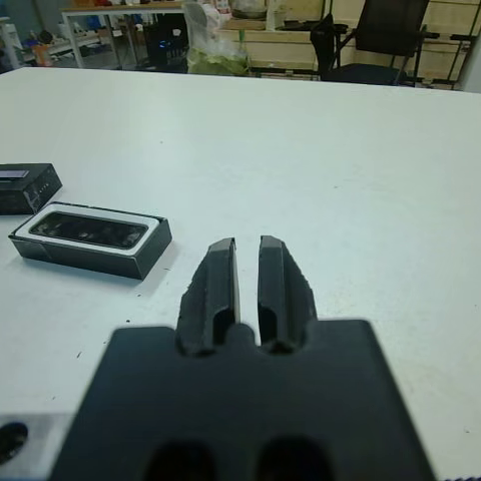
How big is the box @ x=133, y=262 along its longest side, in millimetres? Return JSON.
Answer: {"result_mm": 111}
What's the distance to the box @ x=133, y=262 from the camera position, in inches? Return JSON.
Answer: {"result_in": 7.9}
